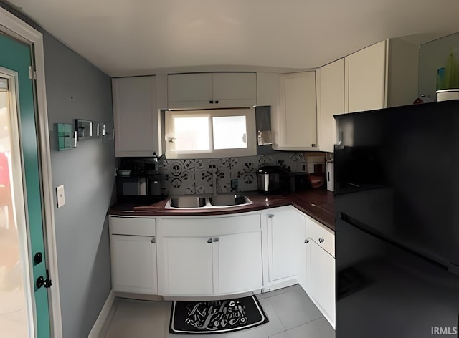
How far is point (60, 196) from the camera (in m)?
1.649
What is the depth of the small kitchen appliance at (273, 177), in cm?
294.7
